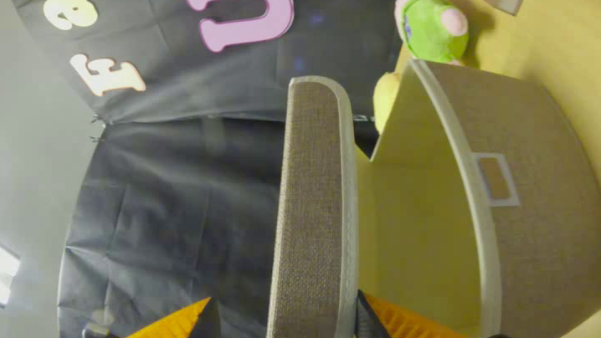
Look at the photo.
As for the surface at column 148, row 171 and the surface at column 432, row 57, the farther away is the surface at column 148, row 171.
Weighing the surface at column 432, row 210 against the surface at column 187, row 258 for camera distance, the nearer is the surface at column 432, row 210.
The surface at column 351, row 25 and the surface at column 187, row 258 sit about 95.7 cm from each other.
